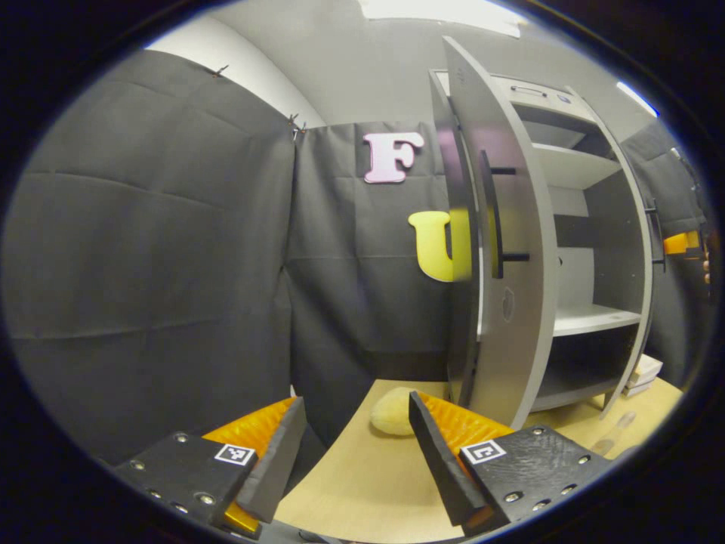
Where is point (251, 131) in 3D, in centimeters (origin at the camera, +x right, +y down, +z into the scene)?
(-46.3, -68.4, 78.4)

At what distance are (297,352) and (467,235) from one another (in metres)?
0.84

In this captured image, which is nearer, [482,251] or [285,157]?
[482,251]

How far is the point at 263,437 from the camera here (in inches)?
3.26

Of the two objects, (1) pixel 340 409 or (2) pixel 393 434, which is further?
(1) pixel 340 409

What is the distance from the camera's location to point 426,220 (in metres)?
0.89

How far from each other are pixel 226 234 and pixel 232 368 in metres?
0.50

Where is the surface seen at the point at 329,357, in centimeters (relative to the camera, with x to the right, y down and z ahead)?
(-13.4, 40.0, 92.9)

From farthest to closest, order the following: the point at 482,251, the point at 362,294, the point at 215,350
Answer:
the point at 362,294 > the point at 215,350 > the point at 482,251

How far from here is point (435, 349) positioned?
877mm

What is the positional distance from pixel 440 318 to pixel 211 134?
114.8cm

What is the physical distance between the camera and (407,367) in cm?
89.9

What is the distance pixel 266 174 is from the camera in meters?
0.89

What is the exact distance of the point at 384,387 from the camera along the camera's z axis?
846 mm

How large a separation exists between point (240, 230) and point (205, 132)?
1.448 feet

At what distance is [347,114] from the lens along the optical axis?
250.5cm

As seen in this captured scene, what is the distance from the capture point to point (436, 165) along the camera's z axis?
94.0 centimetres

